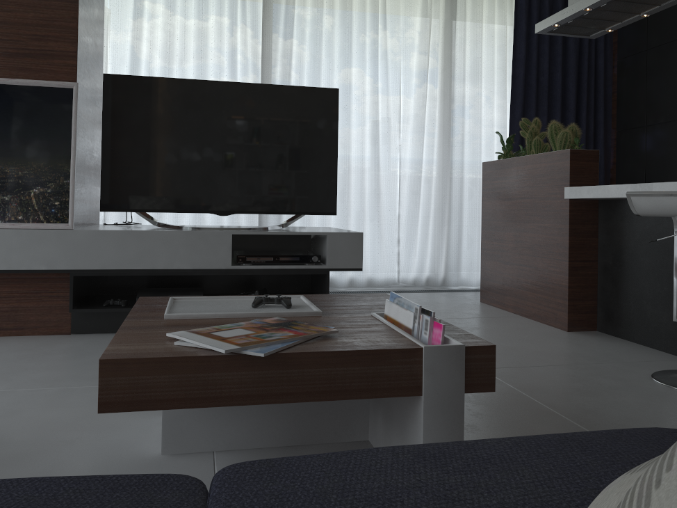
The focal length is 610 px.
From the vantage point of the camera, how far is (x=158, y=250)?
299 cm

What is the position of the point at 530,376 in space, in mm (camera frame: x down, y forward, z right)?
(464, 2392, 735)

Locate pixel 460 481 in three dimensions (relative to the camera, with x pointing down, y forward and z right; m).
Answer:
(0.26, 0.74, 0.14)

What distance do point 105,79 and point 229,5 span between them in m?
1.74

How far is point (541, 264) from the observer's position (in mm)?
3503

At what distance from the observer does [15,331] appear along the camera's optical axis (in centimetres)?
294

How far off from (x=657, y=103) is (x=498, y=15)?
1426mm

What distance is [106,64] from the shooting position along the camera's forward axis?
4.31 meters

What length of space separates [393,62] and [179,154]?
2.25 metres

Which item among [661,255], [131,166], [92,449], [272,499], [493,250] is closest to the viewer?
[272,499]

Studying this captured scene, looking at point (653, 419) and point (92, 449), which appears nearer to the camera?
point (92, 449)

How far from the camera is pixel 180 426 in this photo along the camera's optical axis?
1.60 m

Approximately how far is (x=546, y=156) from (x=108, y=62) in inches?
121

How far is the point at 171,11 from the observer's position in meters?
4.35

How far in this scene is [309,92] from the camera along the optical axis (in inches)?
130

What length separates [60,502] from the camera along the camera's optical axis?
0.70m

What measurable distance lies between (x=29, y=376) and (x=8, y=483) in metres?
1.69

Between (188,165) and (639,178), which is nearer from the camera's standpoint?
(188,165)

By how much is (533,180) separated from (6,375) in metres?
2.81

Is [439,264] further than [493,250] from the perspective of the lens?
Yes

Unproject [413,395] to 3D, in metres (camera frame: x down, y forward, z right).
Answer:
(0.29, 1.30, 0.16)

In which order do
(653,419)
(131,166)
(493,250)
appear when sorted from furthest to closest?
(493,250), (131,166), (653,419)

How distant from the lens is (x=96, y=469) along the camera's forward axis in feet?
4.94
